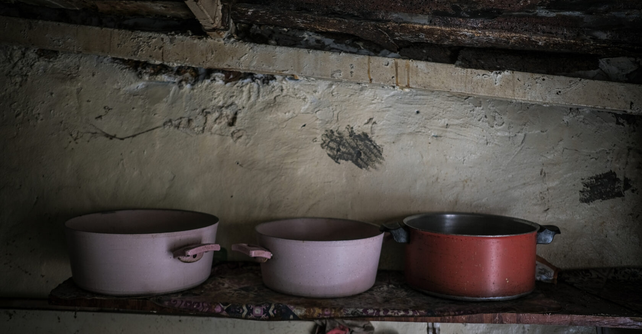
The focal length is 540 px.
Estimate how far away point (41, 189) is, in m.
1.173
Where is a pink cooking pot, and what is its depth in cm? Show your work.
Position in the image: (140, 250)
Edge pixels: (70, 254), (219, 247)
Size in the image = √((219 - 70)² + (254 - 247)²) = 149 px
Real size ≈ 27.0 cm
Depth = focal length · real size / size in the image = 540 · 27.0 / 149 = 97.9 cm
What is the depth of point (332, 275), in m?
0.984
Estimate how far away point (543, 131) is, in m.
1.209
